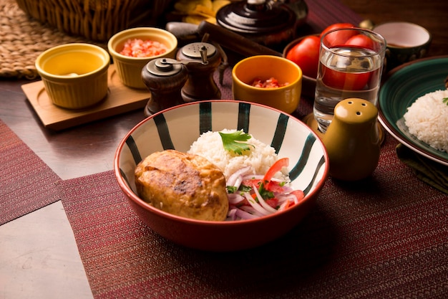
| real length of the yellow bowl with red salsa located at (268, 82) | 0.084 metres |
| larger object (the fried potato croquette vs the orange ceramic bowl located at (221, 119)) | the orange ceramic bowl |
| width (the fried potato croquette) | 0.057 metres |
